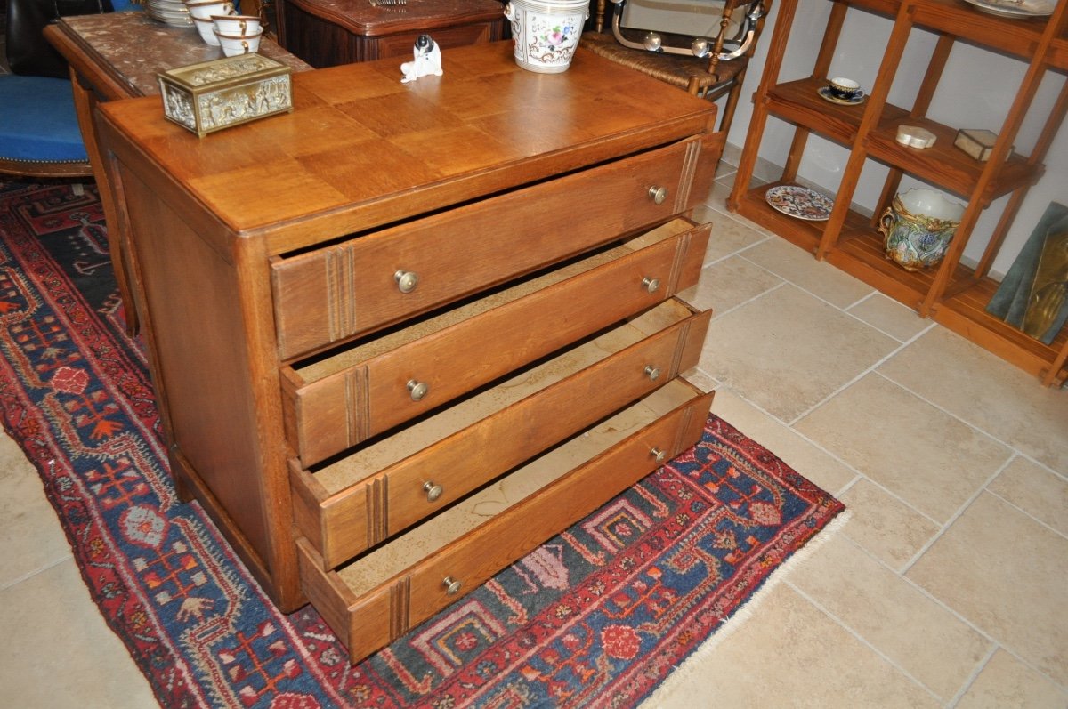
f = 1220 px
Input: Actual length of the small lidded box on shelf at [225, 92], please.
Output: About 0.20 m.
Input: Tell me if the oak chest of drawers at [416, 316] would slide into a 0.6 m opening without touching the sides. Return a boolean.
Output: False
Input: Does the width of the green majolica vase at [919, 228] exceed 0.3 m? Return a boolean.
Output: False
Input: Depth reading at the open drawer at [473, 248]?
Output: About 1.96 m.
Input: Estimate how far the green majolica vase at [919, 228] lies from the small lidded box on shelf at [225, 92] in the physical scene.
Output: About 2.17 m.
Input: I want to know how far the green majolica vase at [919, 228] is from the camera.
Output: About 3.39 m.
